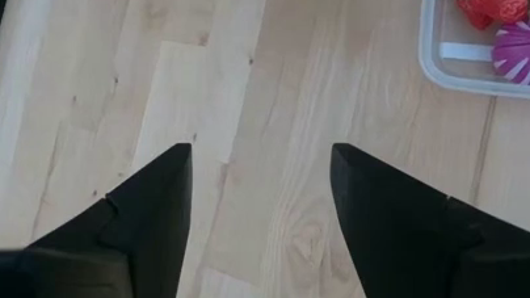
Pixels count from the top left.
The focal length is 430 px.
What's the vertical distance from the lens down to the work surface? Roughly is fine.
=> About 0.36 m.
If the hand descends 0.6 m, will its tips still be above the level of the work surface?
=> No.
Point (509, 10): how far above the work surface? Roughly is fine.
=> About 0.05 m.
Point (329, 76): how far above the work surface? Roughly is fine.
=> About 0.00 m.
